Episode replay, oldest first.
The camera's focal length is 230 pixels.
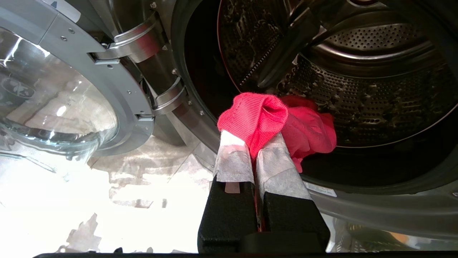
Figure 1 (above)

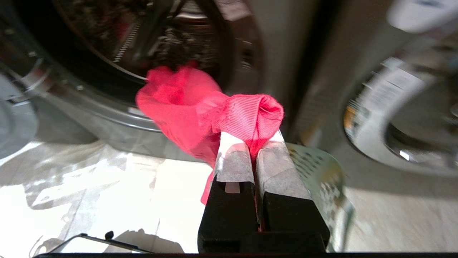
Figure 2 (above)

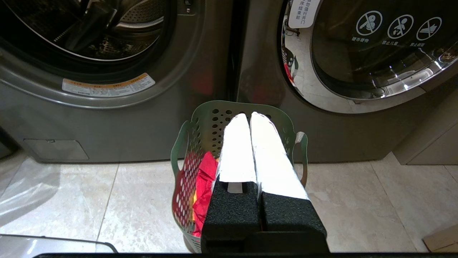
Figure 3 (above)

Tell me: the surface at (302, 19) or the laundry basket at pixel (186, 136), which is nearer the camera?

The surface at (302, 19).

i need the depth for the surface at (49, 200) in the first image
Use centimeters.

Approximately 96.0 cm.

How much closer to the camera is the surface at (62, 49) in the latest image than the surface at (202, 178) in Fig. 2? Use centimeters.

30.0 cm.

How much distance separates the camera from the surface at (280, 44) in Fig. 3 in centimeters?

Approximately 54.1 cm.

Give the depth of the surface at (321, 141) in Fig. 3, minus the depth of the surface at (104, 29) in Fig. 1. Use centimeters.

49.0 cm.

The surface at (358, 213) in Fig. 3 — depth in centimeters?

Approximately 82.5 cm.

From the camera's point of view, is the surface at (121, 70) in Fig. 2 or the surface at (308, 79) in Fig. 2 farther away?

The surface at (121, 70) in Fig. 2.

